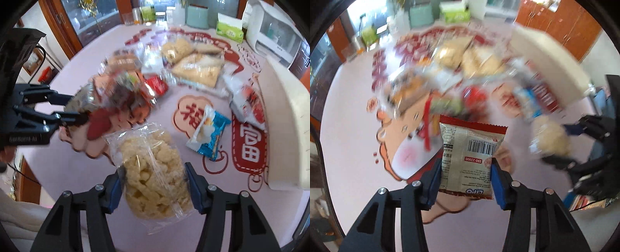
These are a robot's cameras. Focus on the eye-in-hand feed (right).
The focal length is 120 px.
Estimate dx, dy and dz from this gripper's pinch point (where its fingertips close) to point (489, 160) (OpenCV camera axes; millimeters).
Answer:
(23, -9, -28)

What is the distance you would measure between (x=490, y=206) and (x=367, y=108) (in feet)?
1.070

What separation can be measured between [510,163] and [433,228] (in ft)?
0.579

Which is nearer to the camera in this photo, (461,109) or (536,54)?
(461,109)

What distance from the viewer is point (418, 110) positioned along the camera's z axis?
0.214 m

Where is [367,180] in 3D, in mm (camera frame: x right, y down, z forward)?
(-185, 94, 157)

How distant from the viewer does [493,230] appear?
149 mm

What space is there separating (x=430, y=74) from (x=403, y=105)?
0.087 m

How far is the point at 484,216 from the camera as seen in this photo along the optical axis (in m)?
0.159

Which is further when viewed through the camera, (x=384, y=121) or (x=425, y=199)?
(x=384, y=121)

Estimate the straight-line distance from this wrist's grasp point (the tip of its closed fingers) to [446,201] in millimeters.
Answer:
87

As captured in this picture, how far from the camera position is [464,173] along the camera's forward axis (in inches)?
3.87

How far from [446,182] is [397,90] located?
0.176 m

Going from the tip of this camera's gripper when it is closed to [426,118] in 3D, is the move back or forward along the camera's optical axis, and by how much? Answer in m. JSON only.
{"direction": "forward", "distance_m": 0.051}

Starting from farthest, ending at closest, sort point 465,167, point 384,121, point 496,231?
1. point 384,121
2. point 496,231
3. point 465,167

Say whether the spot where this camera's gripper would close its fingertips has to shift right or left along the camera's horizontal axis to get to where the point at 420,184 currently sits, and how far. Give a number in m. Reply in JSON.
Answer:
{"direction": "left", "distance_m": 0.030}

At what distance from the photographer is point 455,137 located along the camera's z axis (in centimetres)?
10.6

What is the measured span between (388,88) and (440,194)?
20.6 centimetres

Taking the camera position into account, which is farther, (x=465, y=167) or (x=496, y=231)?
(x=496, y=231)

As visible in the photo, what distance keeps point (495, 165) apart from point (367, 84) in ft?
1.212

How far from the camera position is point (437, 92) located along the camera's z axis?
23.3 centimetres

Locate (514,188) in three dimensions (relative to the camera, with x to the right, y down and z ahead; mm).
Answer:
(34, 39, 69)

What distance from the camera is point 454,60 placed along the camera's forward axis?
0.775 feet

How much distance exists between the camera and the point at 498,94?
0.244 meters

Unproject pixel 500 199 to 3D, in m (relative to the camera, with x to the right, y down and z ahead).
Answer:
(0.025, 0.046, 0.068)

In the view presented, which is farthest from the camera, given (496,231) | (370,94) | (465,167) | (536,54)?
(536,54)

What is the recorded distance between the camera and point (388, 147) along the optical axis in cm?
18.5
